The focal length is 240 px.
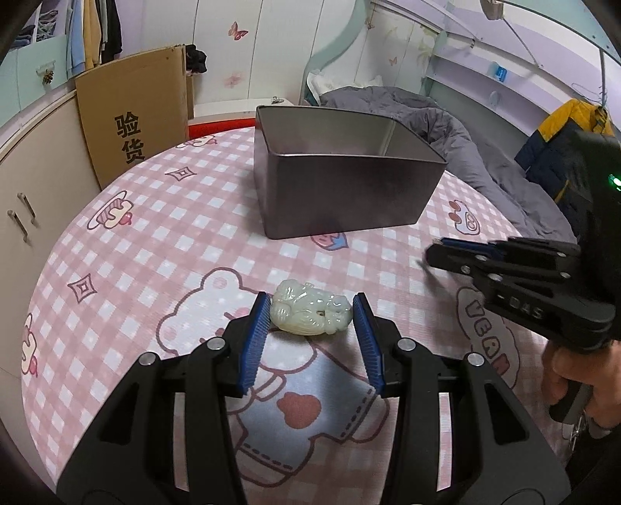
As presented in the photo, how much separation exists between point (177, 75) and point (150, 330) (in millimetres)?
898

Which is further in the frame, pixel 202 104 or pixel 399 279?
pixel 202 104

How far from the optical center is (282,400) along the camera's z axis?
99 mm

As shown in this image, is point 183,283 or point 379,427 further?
point 183,283

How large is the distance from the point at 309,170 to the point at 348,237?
2.71 inches

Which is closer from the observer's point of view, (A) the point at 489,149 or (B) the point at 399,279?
(B) the point at 399,279

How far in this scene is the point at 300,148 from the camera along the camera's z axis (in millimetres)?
219

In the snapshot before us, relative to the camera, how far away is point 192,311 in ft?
0.401

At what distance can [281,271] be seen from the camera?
15.2cm

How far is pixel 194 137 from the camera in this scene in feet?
3.588

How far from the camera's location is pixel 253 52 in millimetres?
1137

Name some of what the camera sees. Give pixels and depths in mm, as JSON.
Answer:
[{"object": "round table", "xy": [155, 241], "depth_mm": 148}, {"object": "pale green jade pendant", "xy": [311, 314], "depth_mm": 116}, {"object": "cardboard box", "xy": [132, 113], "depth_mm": 601}]

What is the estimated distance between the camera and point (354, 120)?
8.28 inches

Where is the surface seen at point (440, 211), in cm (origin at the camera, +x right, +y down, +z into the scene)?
(13.9, -3.0, 23.2)

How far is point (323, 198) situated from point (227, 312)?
9.1 centimetres

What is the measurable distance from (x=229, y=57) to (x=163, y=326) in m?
1.597

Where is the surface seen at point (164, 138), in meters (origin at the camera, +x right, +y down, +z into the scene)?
(-0.581, -0.398, 0.753)

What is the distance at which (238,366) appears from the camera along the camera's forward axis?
0.228 ft
